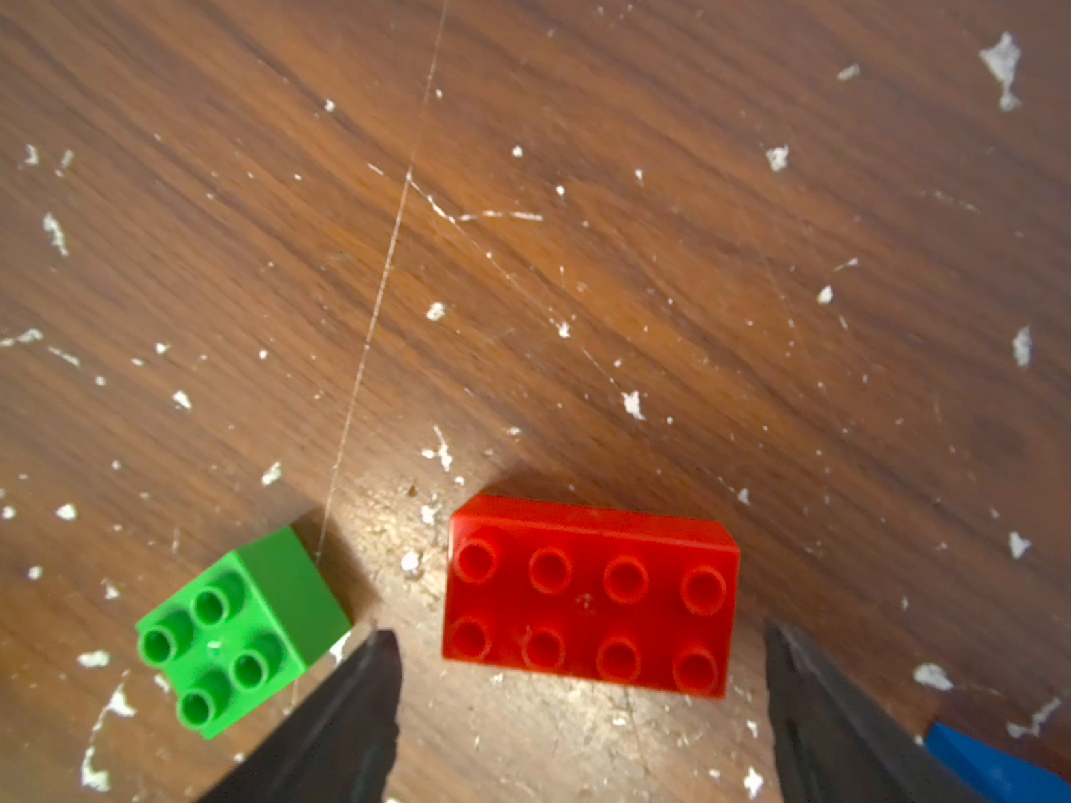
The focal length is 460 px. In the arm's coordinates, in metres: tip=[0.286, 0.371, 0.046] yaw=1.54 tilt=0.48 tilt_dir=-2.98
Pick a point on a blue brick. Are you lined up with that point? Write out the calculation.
Blue brick: pixel (997, 767)
Spot straight below the gripper: (573, 646)
Gap right in the picture ≈ 0.097 m
Gap up in the picture ≈ -0.029 m
Picture right, in the arm's axes = (cos(yaw), sin(yaw)) = (cos(1.54), sin(1.54)) = (0.031, 1.000)
Picture up, in the arm's axes = (-sin(yaw), cos(yaw)) = (-1.000, 0.031)
Move = gap right × picture right + gap up × picture up = 0.097 × (0.031, 1.000) + (-0.029) × (-1.000, 0.031) = (0.032, 0.096) m
Target = tip + move = (0.286, 0.371) + (0.032, 0.096) = (0.318, 0.467) m
Length of the move = √(0.032² + 0.096²) = 0.101 m
Lined up (within 0.02 m)? 0.101 ≥ 0.02, so no
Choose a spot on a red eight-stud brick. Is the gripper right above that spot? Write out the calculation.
Red eight-stud brick: pixel (589, 598)
Spot straight below the gripper: (573, 646)
Gap right in the picture ≈ 0.004 m
Gap up in the picture ≈ 0.010 m
Picture right, in the arm's axes = (cos(yaw), sin(yaw)) = (cos(1.54), sin(1.54)) = (0.031, 1.000)
Picture up, in the arm's axes = (-sin(yaw), cos(yaw)) = (-1.000, 0.031)
Move = gap right × picture right + gap up × picture up = 0.004 × (0.031, 1.000) + 0.010 × (-1.000, 0.031) = (-0.010, 0.004) m
Target = tip + move = (0.286, 0.371) + (-0.010, 0.004) = (0.276, 0.375) m
Length of the move = √((-0.010)² + 0.004²) = 0.011 m
Lined up (within 0.02 m)? 0.011 < 0.02, so yes
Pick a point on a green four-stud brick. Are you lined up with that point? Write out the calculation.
Green four-stud brick: pixel (243, 634)
Spot straight below the gripper: (573, 646)
Gap right in the picture ≈ -0.078 m
Gap up in the picture ≈ -0.001 m
Picture right, in the arm's axes = (cos(yaw), sin(yaw)) = (cos(1.54), sin(1.54)) = (0.031, 1.000)
Picture up, in the arm's axes = (-sin(yaw), cos(yaw)) = (-1.000, 0.031)
Move = gap right × picture right + gap up × picture up = -0.078 × (0.031, 1.000) + (-0.001) × (-1.000, 0.031) = (-0.001, -0.078) m
Target = tip + move = (0.286, 0.371) + (-0.001, -0.078) = (0.285, 0.293) m
Length of the move = √((-0.001)² + (-0.078)²) = 0.078 m
Lined up (within 0.02 m)? 0.078 ≥ 0.02, so no
